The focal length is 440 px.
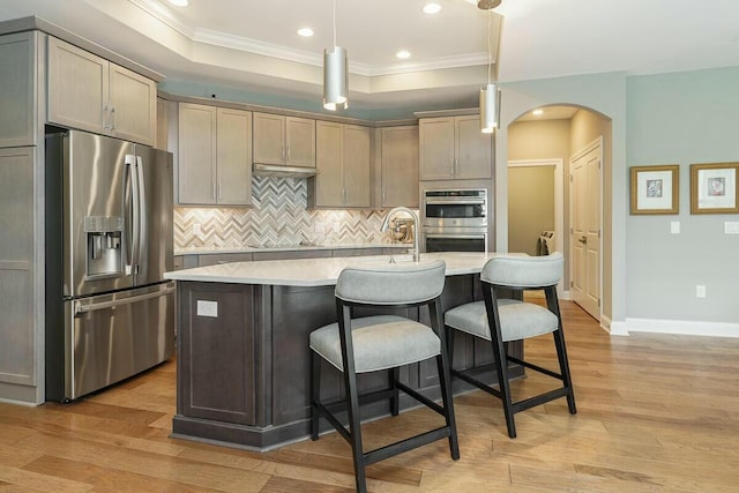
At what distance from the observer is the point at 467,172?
16.3 ft

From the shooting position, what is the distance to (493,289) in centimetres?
241

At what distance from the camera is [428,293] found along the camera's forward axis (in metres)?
2.02

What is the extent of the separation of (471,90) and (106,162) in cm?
371

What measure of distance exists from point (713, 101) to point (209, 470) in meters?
5.43

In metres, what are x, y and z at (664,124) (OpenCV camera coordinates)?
(3.05, -1.26, 4.55)

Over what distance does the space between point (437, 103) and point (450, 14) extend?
5.94 ft

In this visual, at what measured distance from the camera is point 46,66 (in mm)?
2807

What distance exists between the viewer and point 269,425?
88.3 inches

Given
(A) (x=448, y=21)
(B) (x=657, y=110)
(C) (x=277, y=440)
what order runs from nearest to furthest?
(C) (x=277, y=440), (A) (x=448, y=21), (B) (x=657, y=110)

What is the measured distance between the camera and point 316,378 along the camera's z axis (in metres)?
2.26

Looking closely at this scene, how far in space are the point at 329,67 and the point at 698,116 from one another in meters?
4.15

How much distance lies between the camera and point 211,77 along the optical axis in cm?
455

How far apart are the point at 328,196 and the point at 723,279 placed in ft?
13.9

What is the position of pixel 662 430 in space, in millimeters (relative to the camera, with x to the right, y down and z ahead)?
(1611, 1011, 2424)

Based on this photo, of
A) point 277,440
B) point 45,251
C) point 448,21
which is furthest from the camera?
point 448,21

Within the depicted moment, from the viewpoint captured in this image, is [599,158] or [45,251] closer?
[45,251]

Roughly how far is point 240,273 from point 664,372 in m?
3.22

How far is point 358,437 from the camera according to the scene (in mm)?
1859

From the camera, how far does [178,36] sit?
3.84 m

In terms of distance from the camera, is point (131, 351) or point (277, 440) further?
point (131, 351)

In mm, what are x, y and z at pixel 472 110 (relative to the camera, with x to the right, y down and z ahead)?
(1166, -1538, 4969)

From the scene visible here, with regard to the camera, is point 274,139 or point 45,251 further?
point 274,139
